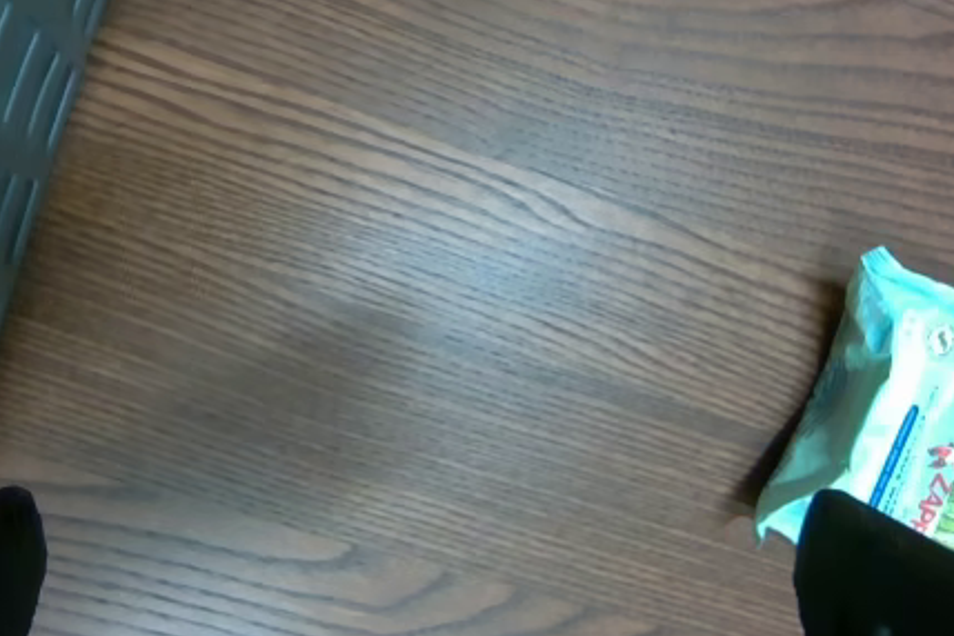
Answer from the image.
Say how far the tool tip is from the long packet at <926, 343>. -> It's 26.9 centimetres.
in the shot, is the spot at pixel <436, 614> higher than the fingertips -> No.
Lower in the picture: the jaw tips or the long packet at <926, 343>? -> In the picture, the jaw tips appear lower than the long packet at <926, 343>.
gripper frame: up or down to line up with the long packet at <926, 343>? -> Shift down.
